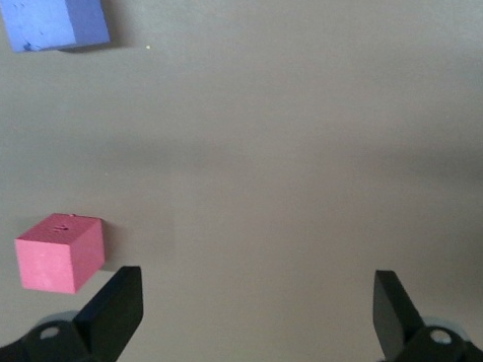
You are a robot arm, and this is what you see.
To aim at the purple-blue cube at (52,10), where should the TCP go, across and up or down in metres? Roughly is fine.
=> 0.19 meters left, 0.16 meters up.
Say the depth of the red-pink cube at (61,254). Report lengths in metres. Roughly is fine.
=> 0.40 meters.
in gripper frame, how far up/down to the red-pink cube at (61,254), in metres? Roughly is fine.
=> 0.07 meters down.
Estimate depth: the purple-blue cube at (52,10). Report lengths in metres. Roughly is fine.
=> 0.33 meters.
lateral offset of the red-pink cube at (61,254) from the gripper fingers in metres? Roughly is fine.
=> 0.22 meters left.
